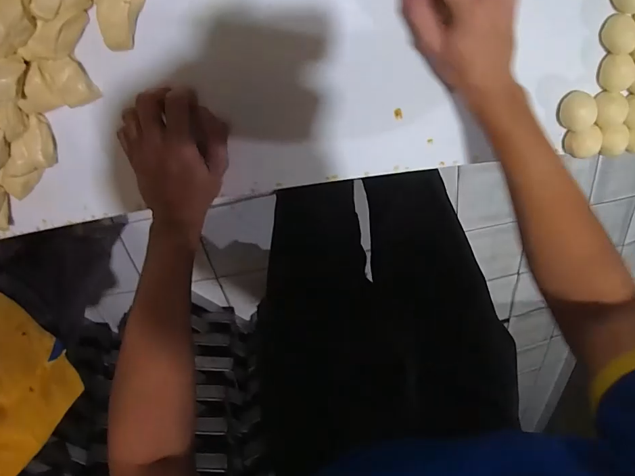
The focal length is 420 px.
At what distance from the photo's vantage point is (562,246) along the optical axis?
319mm

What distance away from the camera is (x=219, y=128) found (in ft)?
1.264

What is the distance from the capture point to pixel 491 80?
0.321 metres

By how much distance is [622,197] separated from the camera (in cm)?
145.2

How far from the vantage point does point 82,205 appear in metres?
0.439

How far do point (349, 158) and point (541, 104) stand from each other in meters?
0.227

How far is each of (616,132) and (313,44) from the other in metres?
0.372

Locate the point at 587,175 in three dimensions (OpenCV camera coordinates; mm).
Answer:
(1056, -242, 1406)

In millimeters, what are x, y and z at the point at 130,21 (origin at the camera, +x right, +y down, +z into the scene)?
(-180, -186, 319)

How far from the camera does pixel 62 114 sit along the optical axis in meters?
0.391

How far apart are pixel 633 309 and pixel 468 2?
298mm

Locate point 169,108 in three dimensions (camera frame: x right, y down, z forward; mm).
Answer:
(-138, -111, 352)

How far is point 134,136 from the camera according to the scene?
1.195 feet

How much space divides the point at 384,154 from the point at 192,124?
202 mm

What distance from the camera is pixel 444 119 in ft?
1.362

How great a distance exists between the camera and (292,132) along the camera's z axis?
0.413 m
